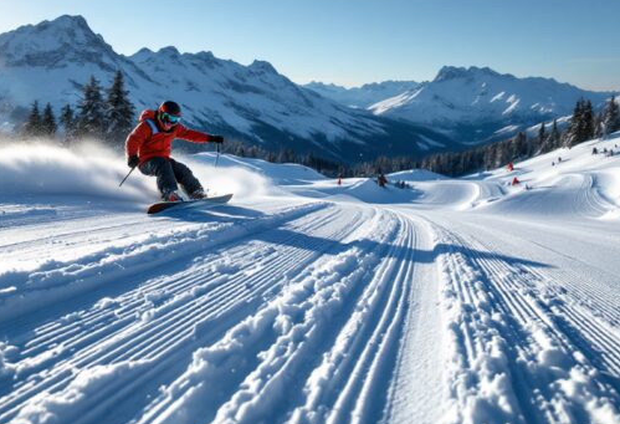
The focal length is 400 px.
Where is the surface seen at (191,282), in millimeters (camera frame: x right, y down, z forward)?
(-1037, 607, 3421)

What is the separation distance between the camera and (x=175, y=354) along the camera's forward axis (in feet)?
7.51

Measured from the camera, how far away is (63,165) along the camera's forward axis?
7.69 metres

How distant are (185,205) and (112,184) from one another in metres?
2.10

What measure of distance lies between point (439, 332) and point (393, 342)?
0.39m

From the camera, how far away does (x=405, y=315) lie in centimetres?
329

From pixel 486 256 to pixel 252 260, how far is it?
3163mm

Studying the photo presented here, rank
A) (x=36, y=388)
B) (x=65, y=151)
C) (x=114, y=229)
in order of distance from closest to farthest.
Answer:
(x=36, y=388) → (x=114, y=229) → (x=65, y=151)

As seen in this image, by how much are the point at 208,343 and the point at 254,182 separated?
15.8 metres

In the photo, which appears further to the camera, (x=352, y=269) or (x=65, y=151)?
(x=65, y=151)

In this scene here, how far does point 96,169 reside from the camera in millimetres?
8350

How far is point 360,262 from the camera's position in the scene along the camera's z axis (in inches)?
186

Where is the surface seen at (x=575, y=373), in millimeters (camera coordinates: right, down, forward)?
(1411, 857, 2514)

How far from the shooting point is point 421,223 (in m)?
9.56

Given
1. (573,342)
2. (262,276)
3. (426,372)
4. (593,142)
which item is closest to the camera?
(426,372)

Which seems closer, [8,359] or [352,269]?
[8,359]

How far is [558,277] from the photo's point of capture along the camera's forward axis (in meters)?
4.66

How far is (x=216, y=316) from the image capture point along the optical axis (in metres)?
2.82

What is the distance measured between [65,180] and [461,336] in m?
7.53

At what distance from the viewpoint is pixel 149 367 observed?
2.13m

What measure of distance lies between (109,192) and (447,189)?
33190 mm

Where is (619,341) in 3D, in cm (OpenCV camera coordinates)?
(198, 82, 303)

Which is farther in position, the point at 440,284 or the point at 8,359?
the point at 440,284
